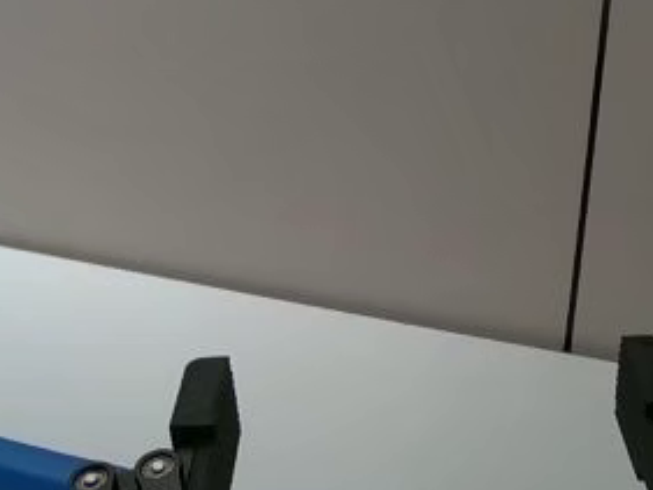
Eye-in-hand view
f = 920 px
Operator: Range to the point at (356, 235)? Use cm. Reply in plain English.
Robot: It's about 60.3 centimeters away.
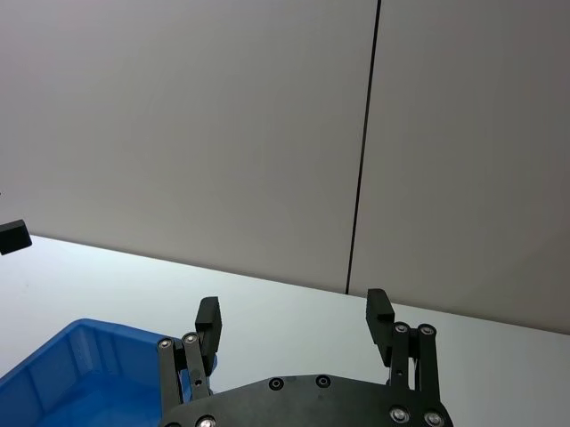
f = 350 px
Operator: Range to the point at (429, 388)? Use cm. Reply in plain English.
Robot: It's about 11.7 centimeters away.
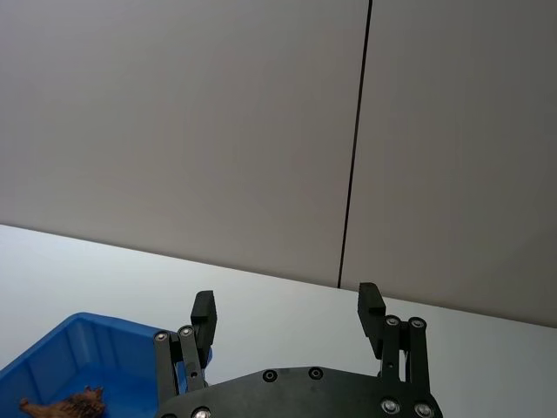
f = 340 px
Operator: Range to the point at (87, 405)? Use cm. Reply in plain English.
Robot: It's about 34.2 centimeters away.
